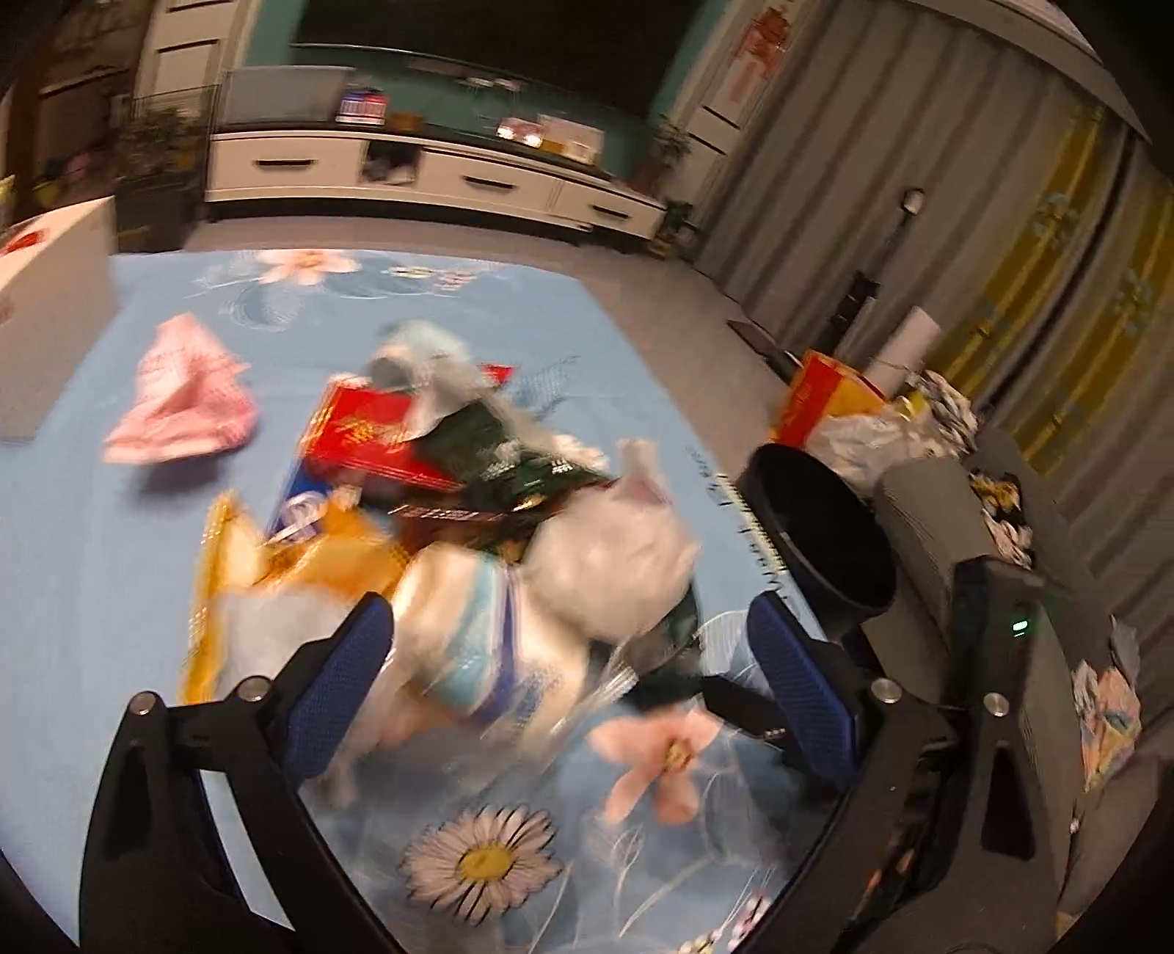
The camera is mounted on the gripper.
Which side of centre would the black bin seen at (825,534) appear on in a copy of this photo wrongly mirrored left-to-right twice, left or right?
Right
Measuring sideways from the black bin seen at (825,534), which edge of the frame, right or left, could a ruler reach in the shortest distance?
Right
